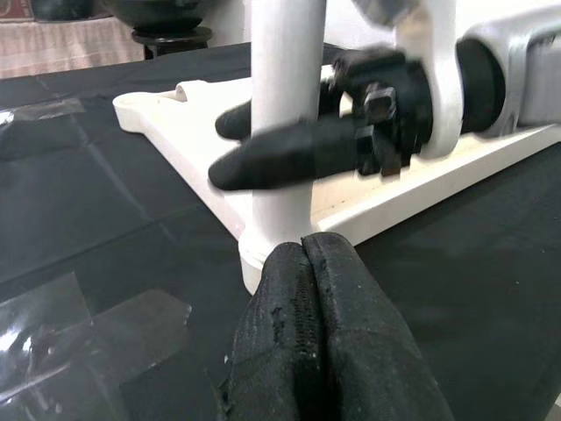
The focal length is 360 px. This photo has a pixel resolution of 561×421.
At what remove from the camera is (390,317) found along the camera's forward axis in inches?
2.53

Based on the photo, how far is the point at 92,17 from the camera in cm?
120.2

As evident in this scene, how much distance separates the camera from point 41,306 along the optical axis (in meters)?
0.238

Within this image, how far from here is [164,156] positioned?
16.11 inches

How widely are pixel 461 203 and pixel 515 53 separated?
0.740 feet

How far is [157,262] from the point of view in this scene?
276 mm

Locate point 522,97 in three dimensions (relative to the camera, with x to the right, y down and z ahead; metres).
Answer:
(0.113, -0.055, 0.171)

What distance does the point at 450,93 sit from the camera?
157 millimetres

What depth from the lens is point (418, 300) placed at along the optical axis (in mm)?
262

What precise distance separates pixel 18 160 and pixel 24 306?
0.744ft

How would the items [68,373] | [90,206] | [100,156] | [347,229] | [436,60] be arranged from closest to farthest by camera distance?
1. [436,60]
2. [68,373]
3. [347,229]
4. [90,206]
5. [100,156]

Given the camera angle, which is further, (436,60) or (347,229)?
(347,229)

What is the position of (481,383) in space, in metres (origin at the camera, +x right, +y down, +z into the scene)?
(0.117, 0.102, 0.215)

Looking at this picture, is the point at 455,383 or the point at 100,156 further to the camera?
the point at 100,156

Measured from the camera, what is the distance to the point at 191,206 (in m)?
0.336

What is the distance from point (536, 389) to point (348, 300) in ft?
0.727

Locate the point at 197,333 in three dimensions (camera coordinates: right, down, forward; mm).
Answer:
(-57, 77, 228)

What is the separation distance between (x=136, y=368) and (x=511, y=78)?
0.250 meters

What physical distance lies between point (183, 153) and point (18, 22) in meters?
1.171

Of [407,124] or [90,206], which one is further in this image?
[90,206]

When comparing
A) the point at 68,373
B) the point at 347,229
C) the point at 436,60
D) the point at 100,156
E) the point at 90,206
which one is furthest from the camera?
the point at 100,156

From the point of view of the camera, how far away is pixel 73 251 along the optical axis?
282 millimetres

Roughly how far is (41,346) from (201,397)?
0.105 meters
